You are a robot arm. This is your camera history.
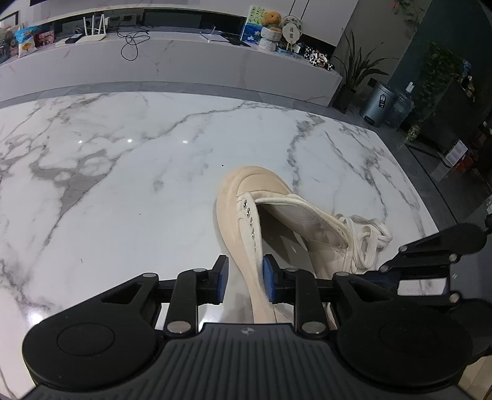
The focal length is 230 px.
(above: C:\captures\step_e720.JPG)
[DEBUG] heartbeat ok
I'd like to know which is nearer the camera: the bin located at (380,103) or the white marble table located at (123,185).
white marble table
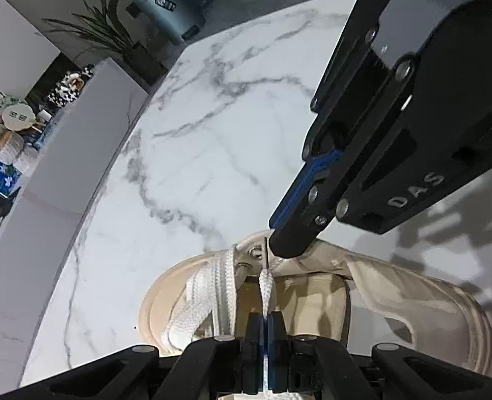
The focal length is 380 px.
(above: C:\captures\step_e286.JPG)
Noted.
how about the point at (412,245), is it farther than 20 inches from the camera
No
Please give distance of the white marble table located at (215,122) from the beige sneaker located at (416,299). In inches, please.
14.7
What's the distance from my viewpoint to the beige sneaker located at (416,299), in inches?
6.2
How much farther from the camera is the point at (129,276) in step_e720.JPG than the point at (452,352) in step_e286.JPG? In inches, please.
3.4
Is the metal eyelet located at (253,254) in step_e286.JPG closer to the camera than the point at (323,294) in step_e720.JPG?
No
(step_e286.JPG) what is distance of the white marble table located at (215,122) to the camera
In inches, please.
19.0
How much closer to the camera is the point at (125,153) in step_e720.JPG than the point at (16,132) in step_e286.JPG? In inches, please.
43.8
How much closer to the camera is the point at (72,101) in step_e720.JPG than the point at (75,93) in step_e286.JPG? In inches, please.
48.0
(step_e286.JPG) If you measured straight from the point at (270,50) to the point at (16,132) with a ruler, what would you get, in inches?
55.2
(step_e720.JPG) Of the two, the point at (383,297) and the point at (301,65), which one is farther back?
point at (301,65)
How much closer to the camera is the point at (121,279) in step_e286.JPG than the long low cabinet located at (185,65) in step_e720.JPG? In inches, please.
31.2
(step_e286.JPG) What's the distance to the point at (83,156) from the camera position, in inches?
61.2
